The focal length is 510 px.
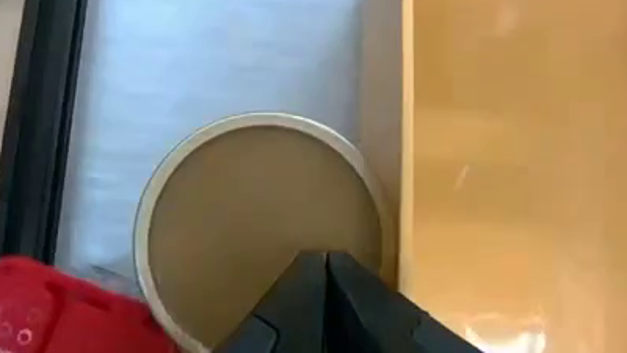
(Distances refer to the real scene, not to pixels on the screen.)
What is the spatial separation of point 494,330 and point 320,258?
14.8cm

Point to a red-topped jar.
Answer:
[35,341]

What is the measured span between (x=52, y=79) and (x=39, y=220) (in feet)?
0.195

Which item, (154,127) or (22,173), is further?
(154,127)

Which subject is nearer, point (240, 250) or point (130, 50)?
point (240, 250)

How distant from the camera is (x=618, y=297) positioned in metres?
0.228

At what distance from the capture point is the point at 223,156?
0.108 m

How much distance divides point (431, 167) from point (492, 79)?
0.052 meters

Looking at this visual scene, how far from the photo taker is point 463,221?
0.741 feet

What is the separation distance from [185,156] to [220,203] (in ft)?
0.040

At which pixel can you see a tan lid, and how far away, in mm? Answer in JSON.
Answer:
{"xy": [254, 223], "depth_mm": 108}

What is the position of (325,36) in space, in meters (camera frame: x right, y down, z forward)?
(0.005, -0.065, 0.240)

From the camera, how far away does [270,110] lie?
0.230 meters

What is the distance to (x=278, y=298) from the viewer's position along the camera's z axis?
0.079 m

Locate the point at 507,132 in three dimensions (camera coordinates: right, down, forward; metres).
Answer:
(0.087, -0.020, 0.236)

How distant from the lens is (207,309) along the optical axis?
10.4cm

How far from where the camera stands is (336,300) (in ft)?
0.281

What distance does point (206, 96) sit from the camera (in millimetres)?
229

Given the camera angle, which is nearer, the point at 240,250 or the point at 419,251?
the point at 240,250
